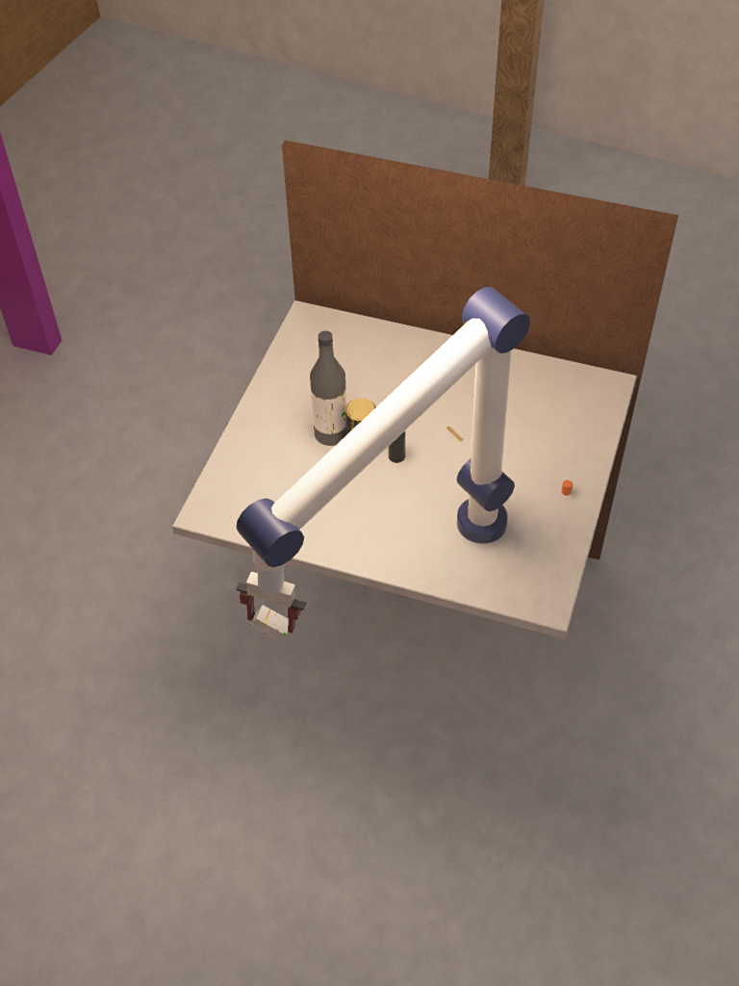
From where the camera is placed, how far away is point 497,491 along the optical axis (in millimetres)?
2401

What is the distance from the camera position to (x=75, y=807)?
299.0 cm

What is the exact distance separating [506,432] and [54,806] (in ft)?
4.733

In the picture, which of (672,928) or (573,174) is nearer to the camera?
(672,928)

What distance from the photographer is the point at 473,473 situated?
7.845 ft

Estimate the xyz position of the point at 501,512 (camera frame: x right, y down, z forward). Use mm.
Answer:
(276, 41, 2524)

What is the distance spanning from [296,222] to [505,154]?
5.365 ft

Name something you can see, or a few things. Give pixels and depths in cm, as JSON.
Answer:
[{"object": "bottle", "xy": [328, 394], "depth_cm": 256.2}]

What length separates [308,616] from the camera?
10.909ft

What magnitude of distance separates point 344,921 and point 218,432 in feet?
5.129

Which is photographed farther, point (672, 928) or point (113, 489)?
point (113, 489)

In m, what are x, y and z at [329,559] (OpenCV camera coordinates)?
(-0.082, 0.138, 2.499)

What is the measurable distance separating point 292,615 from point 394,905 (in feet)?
3.266

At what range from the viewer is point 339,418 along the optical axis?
2631 millimetres

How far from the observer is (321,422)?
2.636 metres

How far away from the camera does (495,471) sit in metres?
2.368

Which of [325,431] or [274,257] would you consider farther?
[274,257]

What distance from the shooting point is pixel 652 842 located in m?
2.911
